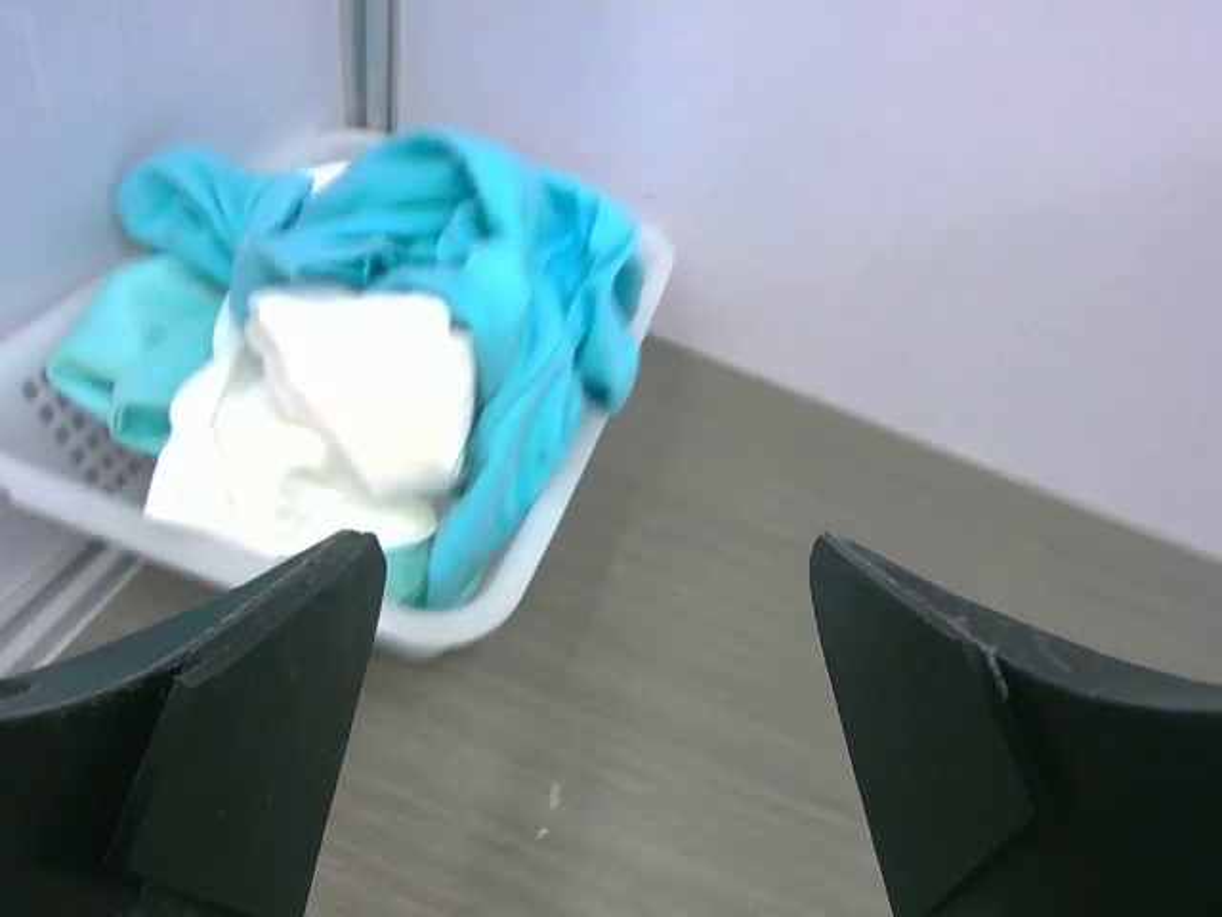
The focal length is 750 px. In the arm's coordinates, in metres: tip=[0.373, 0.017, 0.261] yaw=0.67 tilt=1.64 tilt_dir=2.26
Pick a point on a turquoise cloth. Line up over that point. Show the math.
Turquoise cloth: pixel (142, 335)
Where the gripper would land: (477, 890)
Offset right in the picture: about -0.188 m
Offset up in the picture: about 0.193 m
Picture right, in the arm's axes = (cos(yaw), sin(yaw)) = (cos(0.67), sin(0.67)) = (0.784, 0.621)
Picture up, in the arm's axes = (-sin(yaw), cos(yaw)) = (-0.621, 0.784)
Move = offset right * picture right + offset up * picture up = -0.188 * (0.784, 0.621) + 0.193 * (-0.621, 0.784) = (-0.267, 0.035) m
Target = tip + move = (0.373, 0.017) + (-0.267, 0.035) = (0.106, 0.052) m
Length of the move = sqrt((-0.267)^2 + 0.035^2) = 0.269 m
Lined up before the move (within 0.02 m)? 0.269 >= 0.02, so no
